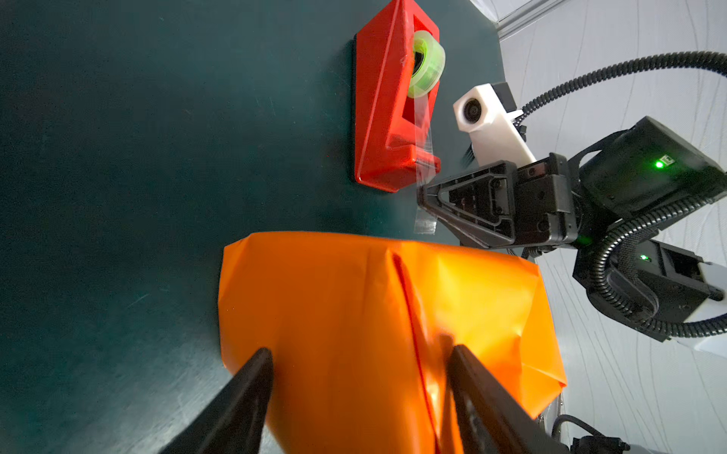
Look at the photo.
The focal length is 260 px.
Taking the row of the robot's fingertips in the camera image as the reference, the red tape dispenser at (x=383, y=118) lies above it.
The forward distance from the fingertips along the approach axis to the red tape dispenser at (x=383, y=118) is 17.7 centimeters.
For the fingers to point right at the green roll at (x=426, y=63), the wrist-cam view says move up.
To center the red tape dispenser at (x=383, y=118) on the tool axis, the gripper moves 2.5 centimeters right and 6.2 centimeters up.
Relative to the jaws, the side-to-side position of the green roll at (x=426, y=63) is 6.0 centimeters right.
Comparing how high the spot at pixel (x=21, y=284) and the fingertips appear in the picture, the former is higher.
